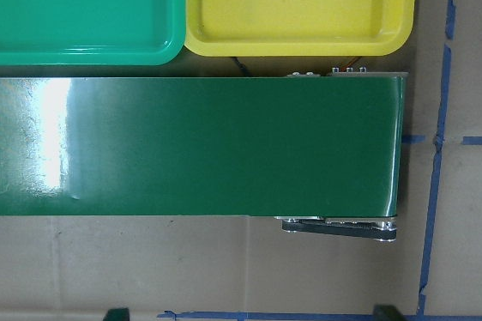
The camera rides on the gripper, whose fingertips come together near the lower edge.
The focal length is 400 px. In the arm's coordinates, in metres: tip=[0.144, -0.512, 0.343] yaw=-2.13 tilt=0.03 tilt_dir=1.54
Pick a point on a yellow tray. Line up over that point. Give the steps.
Yellow tray: pixel (247, 10)
Going straight down, the gripper lands at: (237, 199)
Offset right in the image ≈ 0.016 m
Offset up in the image ≈ 0.213 m
Image right, in the arm's axes = (cos(yaw), sin(yaw)) = (cos(-2.13), sin(-2.13)) = (-0.531, -0.848)
Image up, in the arm's axes = (-sin(yaw), cos(yaw)) = (0.848, -0.531)
Move = offset right × image right + offset up × image up = 0.016 × (-0.531, -0.848) + 0.213 × (0.848, -0.531) = (0.172, -0.127) m
New position = tip + move = (0.144, -0.512) + (0.172, -0.127) = (0.316, -0.639) m
Distance to move = √(0.172² + (-0.127)²) = 0.214 m
Lined up before the move (within 0.02 m)? 0.214 ≥ 0.02, so no
